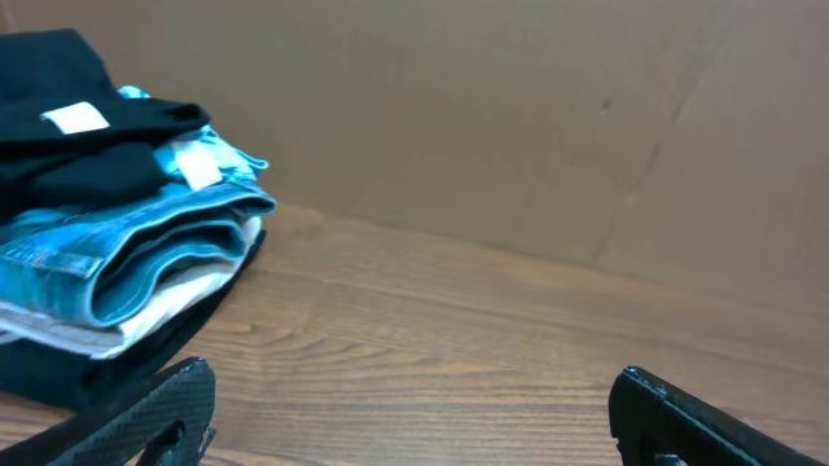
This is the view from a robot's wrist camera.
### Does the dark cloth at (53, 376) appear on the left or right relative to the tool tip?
My answer: left.

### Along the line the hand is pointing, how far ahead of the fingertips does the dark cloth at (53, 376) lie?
That'd be 13.4 cm.

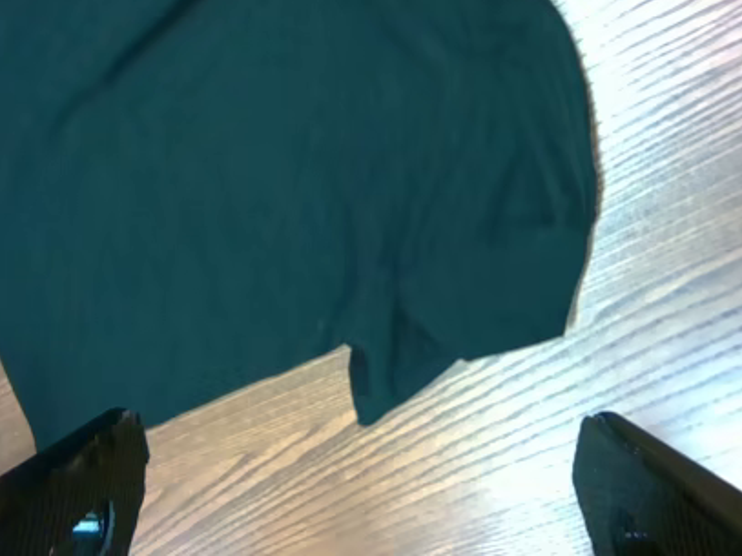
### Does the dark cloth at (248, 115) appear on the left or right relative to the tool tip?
My answer: left.

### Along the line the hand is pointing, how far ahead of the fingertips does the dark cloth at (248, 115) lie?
That'd be 36.1 cm.

